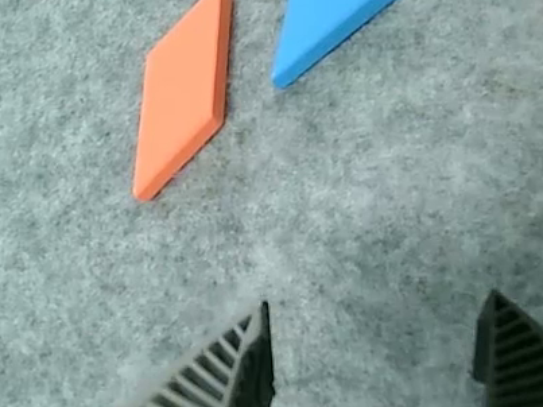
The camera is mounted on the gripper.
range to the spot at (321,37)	191 millimeters
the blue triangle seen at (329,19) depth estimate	190 millimeters
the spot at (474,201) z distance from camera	160 millimeters
